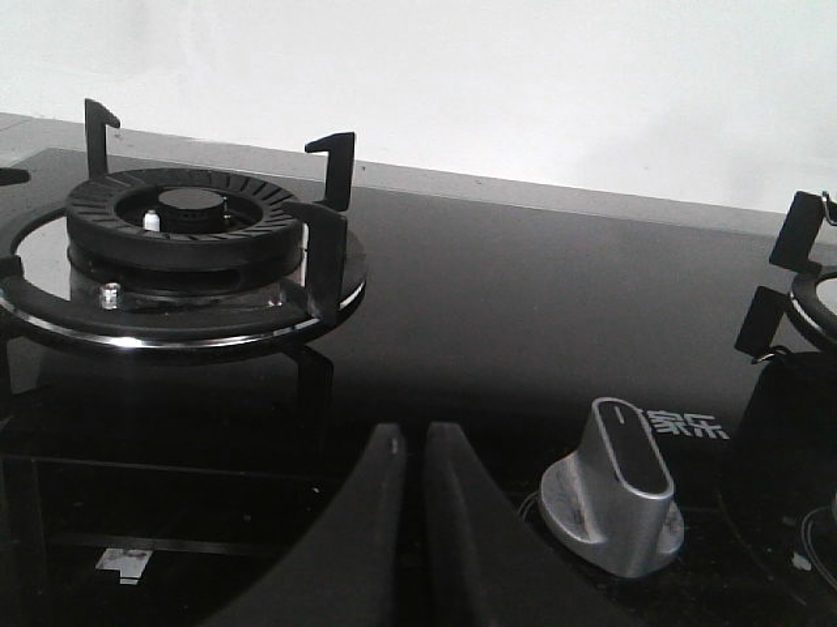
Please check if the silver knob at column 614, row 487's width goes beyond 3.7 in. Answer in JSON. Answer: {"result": false}
